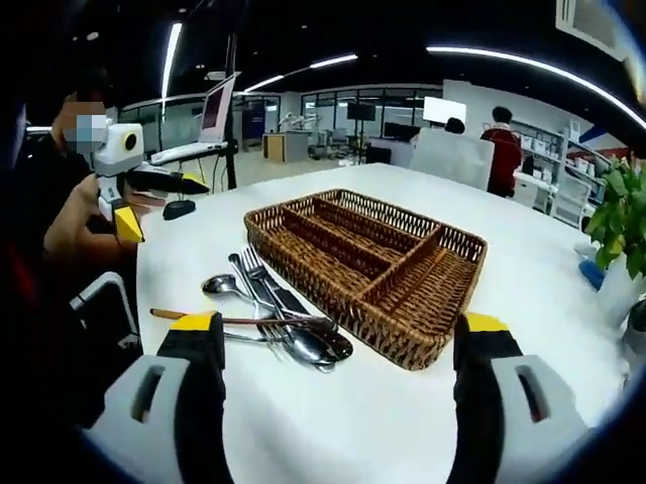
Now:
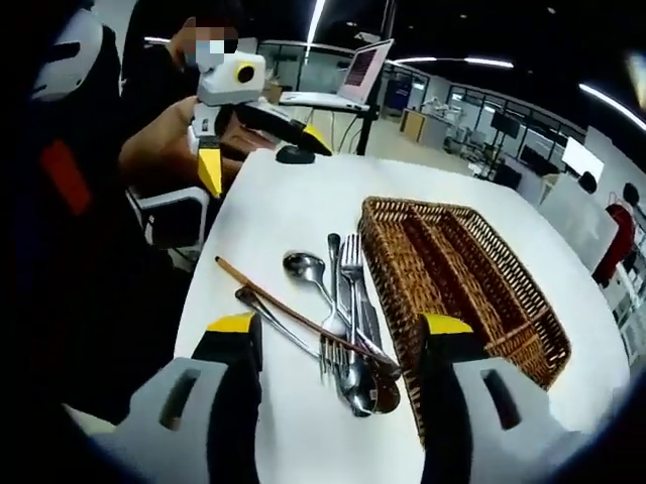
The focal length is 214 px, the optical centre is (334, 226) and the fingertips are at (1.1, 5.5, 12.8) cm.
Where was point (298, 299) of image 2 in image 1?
[225, 309]
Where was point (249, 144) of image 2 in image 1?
[142, 207]
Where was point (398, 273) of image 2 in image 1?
[295, 258]
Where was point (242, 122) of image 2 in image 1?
[133, 188]
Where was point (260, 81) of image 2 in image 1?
[141, 145]
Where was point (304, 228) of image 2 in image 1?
[207, 261]
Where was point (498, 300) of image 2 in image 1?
[391, 242]
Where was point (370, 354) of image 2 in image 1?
[303, 321]
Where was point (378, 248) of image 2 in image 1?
[270, 248]
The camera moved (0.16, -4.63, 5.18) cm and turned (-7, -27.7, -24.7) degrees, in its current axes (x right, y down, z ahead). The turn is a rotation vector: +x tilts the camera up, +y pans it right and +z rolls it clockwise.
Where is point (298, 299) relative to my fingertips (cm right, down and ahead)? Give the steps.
Same point in image 1: (225, 309)
Lens distortion: noticeable, but triangulation still works here
Corrected for the turn = (225, 309) rotated by (7, 27.7, 24.7) degrees = (320, 248)
Shift in y = 248 - 299 = -51 px
Pixels from centre = 248 - 226 = 22 px
Depth = (focal length * move down - pixels from centre * move ahead) / shift = (214 * (-4.63) - 22 * 5.18) / (-51) = (-990.82 - 113.96) / (-51) = -1104.78 / (-51) = 21.7 cm
Right of the camera: about -3.8 cm
Down from the camera: about 7.8 cm
Offset = (right, down, depth) - fingertips = (-3.8, 7.8, 21.7) - (1.1, 5.5, 12.8) = (-4.9, 2.3, 8.9) cm
Between the fingers? no
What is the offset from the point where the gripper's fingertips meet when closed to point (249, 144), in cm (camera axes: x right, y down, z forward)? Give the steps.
Same point in image 1: (142, 207)
Lens distortion: too large to triangulate
Depth by eye: about 28.1 cm
Right of the camera: about -12.4 cm
Down from the camera: about -12.0 cm
Offset = (right, down, depth) - fingertips = (-12.4, -12.0, 28.1) - (1.1, 5.5, 12.8) = (-13.5, -17.5, 15.3) cm
Between the fingers? no
